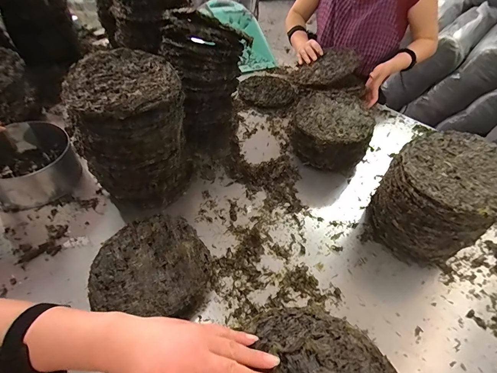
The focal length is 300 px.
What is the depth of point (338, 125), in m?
0.730
